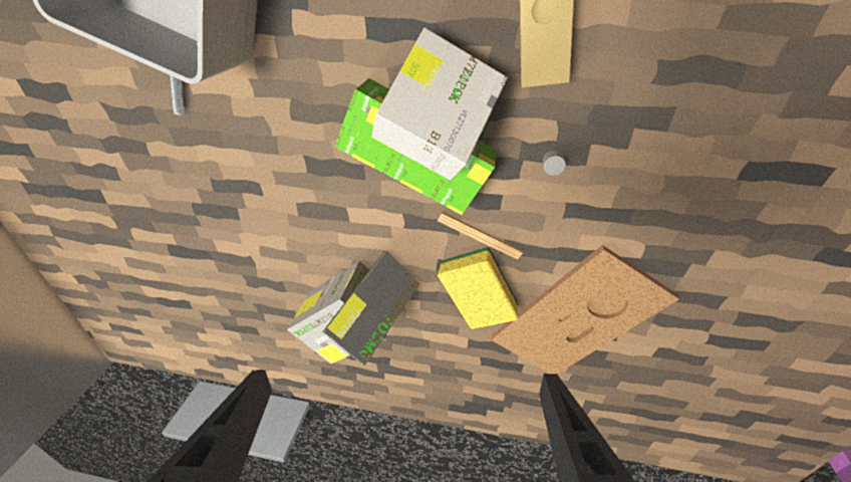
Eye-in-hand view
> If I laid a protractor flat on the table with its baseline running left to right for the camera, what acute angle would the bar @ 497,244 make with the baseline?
~24°
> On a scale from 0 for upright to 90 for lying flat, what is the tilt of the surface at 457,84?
~41°
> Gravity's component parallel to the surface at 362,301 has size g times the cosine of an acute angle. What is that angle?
~29°
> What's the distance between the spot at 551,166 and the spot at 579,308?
~0.192 m
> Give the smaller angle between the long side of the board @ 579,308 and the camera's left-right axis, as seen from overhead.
~59°
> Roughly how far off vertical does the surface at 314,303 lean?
~0°
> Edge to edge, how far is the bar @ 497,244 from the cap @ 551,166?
~0.097 m
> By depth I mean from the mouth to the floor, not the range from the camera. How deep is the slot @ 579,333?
~0.008 m
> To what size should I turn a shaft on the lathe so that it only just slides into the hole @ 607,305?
~0.044 m
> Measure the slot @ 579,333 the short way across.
~0.016 m
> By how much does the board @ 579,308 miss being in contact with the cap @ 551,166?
~0.105 m
